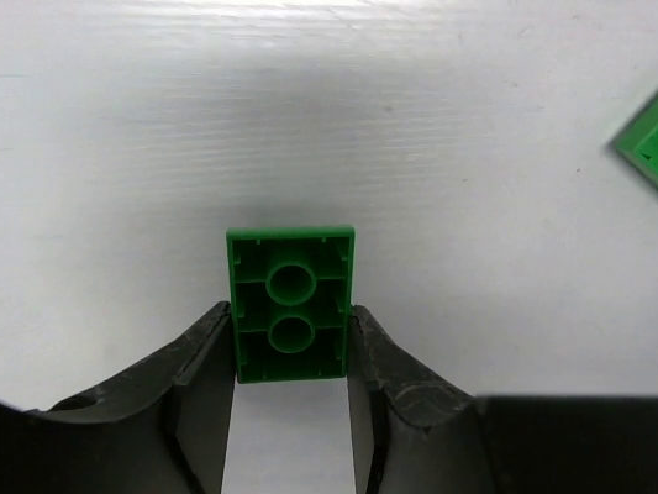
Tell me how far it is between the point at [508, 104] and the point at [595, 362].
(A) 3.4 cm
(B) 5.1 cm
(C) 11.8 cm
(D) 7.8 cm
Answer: C
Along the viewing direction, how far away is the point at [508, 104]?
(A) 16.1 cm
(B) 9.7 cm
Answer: A
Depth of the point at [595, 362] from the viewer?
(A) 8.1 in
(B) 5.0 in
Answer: A
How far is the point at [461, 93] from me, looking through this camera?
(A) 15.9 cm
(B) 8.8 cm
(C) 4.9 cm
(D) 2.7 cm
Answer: A
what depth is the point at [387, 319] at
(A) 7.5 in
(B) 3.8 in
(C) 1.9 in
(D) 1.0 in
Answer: A
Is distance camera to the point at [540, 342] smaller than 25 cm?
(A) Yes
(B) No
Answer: A
